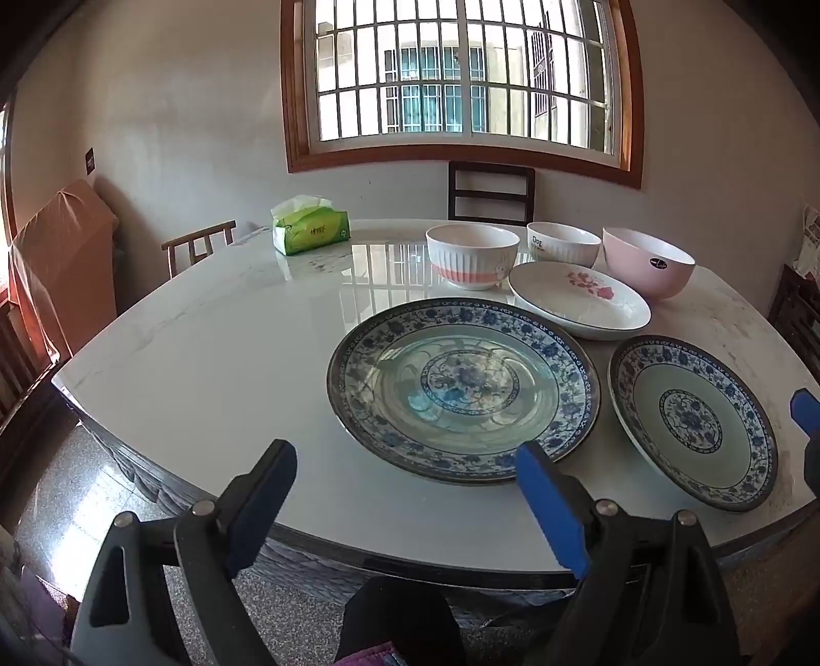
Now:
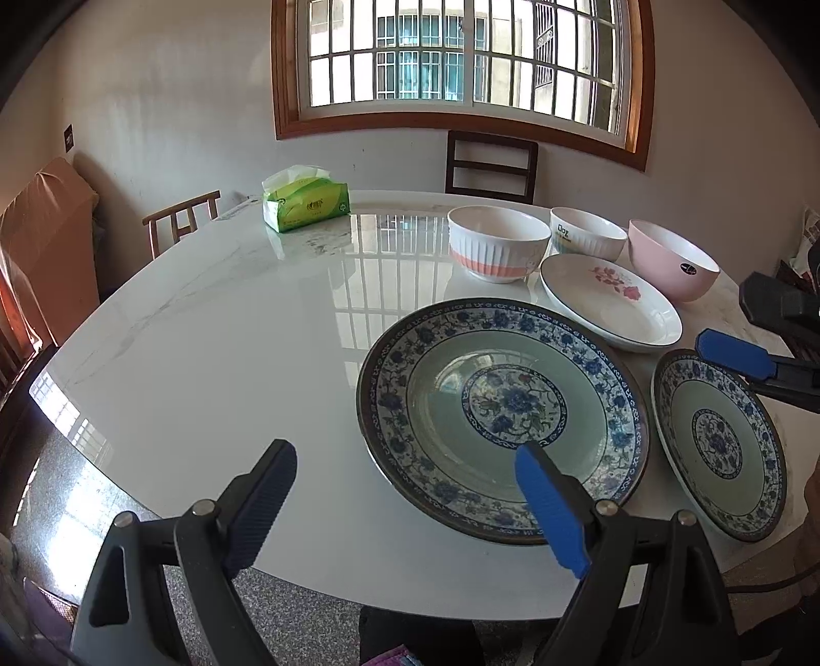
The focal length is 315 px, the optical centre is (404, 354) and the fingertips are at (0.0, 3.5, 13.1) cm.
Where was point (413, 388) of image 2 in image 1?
[380, 367]
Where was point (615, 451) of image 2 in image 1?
[564, 417]
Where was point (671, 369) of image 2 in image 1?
[636, 353]
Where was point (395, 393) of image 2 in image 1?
[364, 369]
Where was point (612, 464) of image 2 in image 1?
[559, 428]
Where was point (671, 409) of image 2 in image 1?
[634, 386]
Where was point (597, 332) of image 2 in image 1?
[556, 322]
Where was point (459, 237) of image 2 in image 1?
[435, 250]
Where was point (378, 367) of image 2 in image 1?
[351, 349]
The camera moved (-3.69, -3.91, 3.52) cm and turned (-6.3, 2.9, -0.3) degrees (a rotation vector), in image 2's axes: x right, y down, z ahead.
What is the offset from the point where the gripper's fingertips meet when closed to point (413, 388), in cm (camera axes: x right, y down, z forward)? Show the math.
Match in image 1: (380, 367)
Lens distortion: small
With the camera's turn undone = (380, 367) rotated by (6.3, -2.9, 0.3) degrees = (364, 332)
Parallax in y = 332 - 388 = -56 px
Pixels from centre = 332 - 354 = -22 px
Depth = (focal length × move down - pixels from centre × move ahead) / parallax = (315 × (-3.91) - (-22) × 3.52) / (-56) = (-1231.65 - (-77.44)) / (-56) = -1154.21 / (-56) = 20.6 cm
Right of the camera = (x - centre x) × depth / focal length = (413 - 404) × 20.6 / 315 = 0.6 cm
Down from the camera = (y - centre y) × depth / focal length = (388 - 354) × 20.6 / 315 = 2.2 cm
Offset = (right, down, depth) - fingertips = (0.6, 2.2, 20.6) - (0.0, 3.5, 13.1) = (0.6, -1.3, 7.5) cm
Would closing now pinch that exact spot? no
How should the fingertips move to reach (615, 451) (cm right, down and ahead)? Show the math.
Match in image 1: (564, 417)
Lens distortion: too large to triangulate
Depth ≈ 15.8 cm
Right of the camera ≈ 13.2 cm
Down from the camera ≈ 6.1 cm
Offset = (right, down, depth) - fingertips = (13.2, 6.1, 15.8) - (0.0, 3.5, 13.1) = (13.2, 2.6, 2.7) cm
Would closing now pinch that exact spot? no
